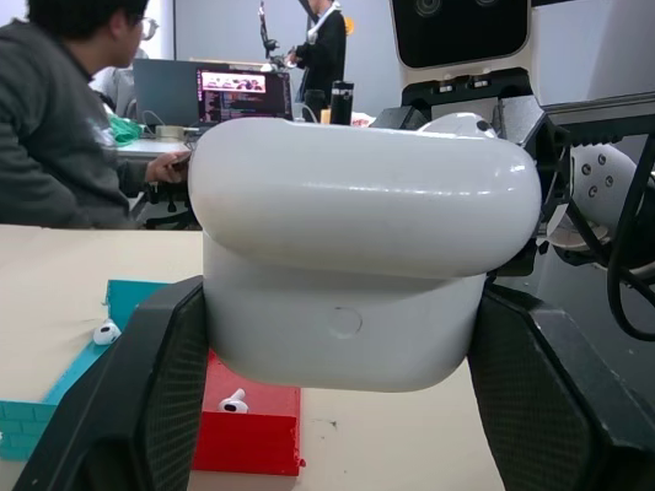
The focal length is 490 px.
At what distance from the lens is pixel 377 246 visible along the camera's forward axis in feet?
0.25

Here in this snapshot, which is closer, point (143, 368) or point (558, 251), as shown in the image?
point (143, 368)

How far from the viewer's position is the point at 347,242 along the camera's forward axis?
0.07 meters

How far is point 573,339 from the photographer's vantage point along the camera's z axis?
0.07 meters

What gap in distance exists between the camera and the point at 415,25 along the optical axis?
0.17m

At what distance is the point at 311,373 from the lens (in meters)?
0.09

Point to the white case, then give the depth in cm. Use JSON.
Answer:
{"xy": [366, 260], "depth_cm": 7.7}

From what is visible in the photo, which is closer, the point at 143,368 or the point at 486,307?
the point at 143,368

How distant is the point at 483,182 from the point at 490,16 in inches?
4.25

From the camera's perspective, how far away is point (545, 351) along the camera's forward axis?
7.1cm

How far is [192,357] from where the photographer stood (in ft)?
0.27

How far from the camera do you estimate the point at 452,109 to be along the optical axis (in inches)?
6.51

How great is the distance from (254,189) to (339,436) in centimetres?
26.3

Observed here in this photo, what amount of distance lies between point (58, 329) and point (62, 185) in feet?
1.76

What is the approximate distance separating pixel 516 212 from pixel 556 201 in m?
0.09

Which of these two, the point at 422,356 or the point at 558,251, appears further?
the point at 558,251

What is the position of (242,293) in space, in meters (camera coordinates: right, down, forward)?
(-0.015, 0.009, 0.085)

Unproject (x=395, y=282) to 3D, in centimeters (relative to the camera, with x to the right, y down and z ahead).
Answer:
(1.1, 0.7, 8.4)
